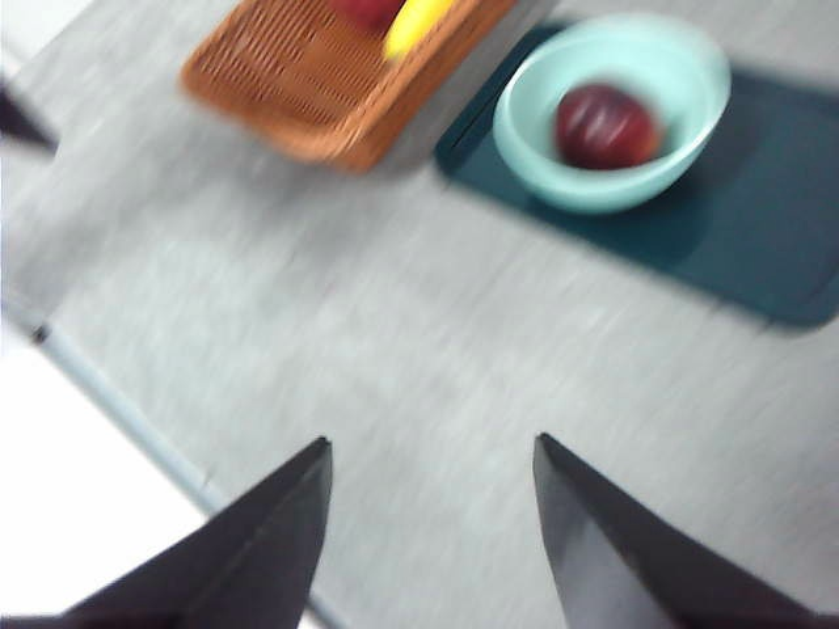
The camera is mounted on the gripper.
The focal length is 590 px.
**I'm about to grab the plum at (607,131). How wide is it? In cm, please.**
5.6

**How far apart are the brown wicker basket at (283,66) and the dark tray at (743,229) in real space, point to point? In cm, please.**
38.3

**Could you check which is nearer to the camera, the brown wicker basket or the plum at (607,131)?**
plum

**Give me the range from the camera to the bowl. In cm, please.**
35.0

